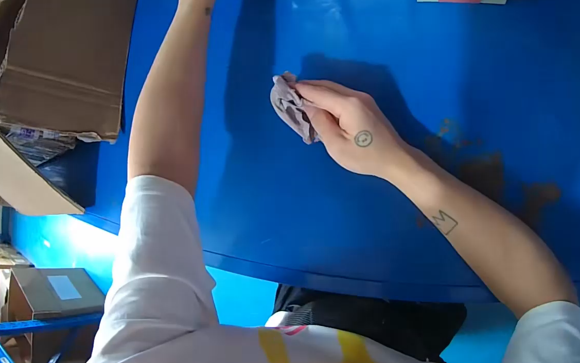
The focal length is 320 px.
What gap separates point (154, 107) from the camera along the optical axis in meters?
0.268

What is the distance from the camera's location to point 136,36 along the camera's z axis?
1.687 feet

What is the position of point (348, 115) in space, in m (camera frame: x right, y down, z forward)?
(0.055, -0.061, 0.290)

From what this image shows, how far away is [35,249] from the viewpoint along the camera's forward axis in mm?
1919

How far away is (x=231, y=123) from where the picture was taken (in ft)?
1.354

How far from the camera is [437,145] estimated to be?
325 mm

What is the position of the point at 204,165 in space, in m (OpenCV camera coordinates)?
(-0.116, -0.020, 0.424)

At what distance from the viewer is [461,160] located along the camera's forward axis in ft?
1.027

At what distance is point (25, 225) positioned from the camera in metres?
1.949

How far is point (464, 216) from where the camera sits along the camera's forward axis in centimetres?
26.0

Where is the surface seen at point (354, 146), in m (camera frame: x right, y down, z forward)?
(0.060, -0.033, 0.292)

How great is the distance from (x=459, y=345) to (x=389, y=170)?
478mm

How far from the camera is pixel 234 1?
44.0 cm
